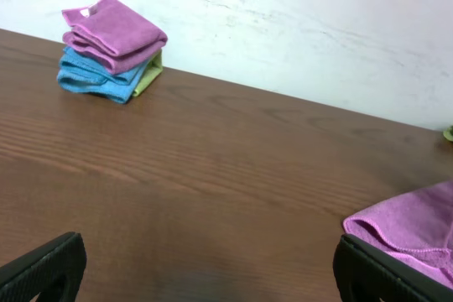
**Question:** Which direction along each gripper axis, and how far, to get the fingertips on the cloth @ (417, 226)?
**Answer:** You'd move 28.3 cm to the right, 17.8 cm down and 21.2 cm forward.

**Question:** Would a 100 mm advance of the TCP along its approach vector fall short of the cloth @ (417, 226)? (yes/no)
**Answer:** yes

